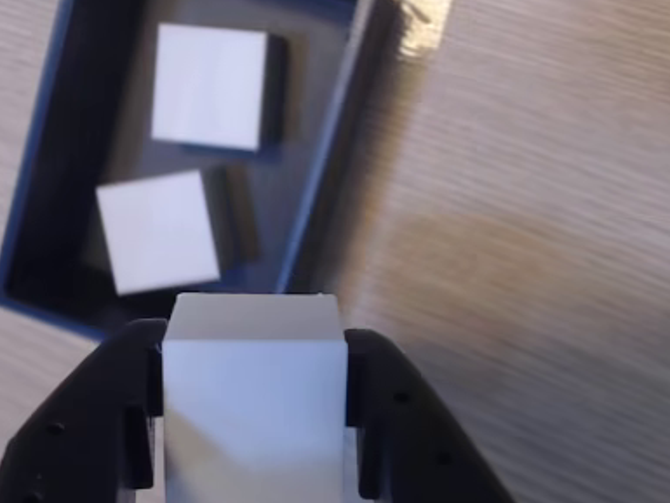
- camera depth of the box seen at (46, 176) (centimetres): 17
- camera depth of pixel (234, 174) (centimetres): 18
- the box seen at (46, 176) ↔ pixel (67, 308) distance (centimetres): 3
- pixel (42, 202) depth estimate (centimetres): 17
